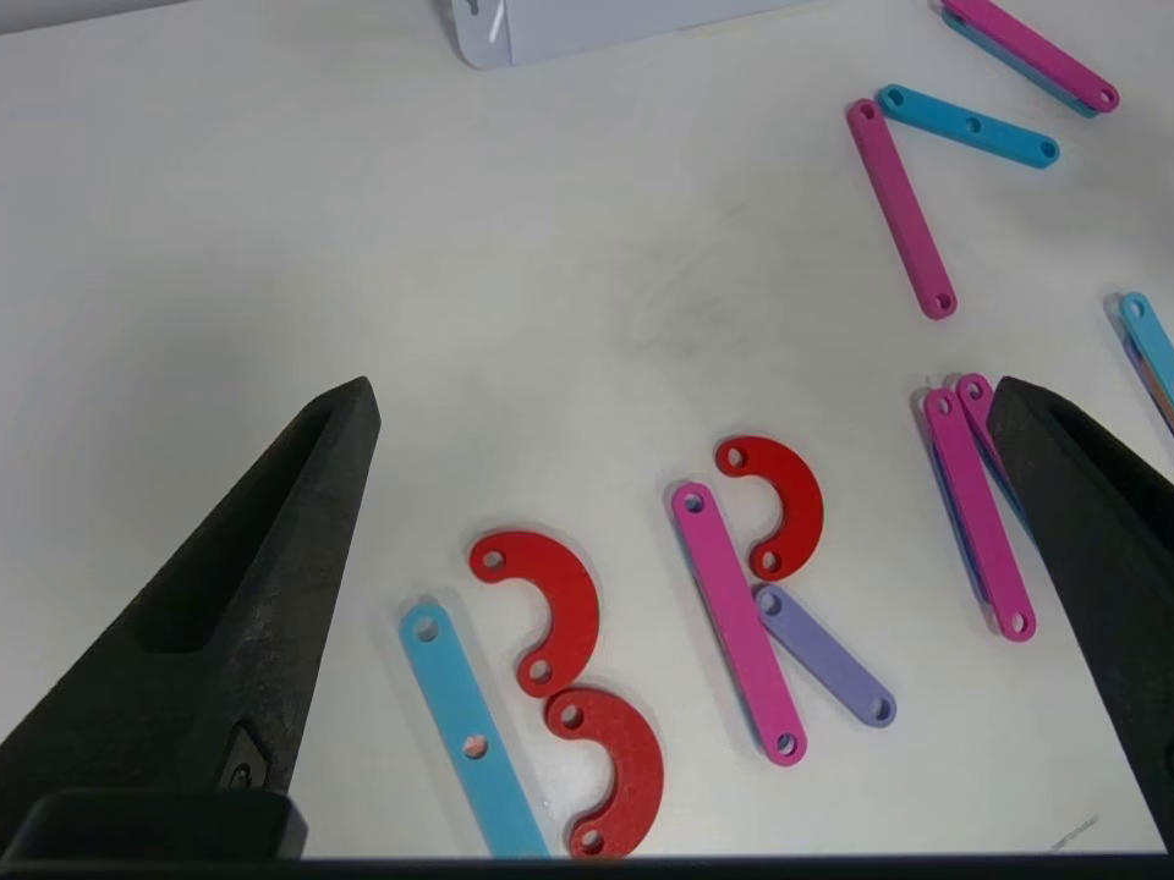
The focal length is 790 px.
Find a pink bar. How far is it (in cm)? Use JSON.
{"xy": [863, 117], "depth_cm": 43.3}
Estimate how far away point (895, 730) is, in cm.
36.9
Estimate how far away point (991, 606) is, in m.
0.386
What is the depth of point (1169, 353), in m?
0.443
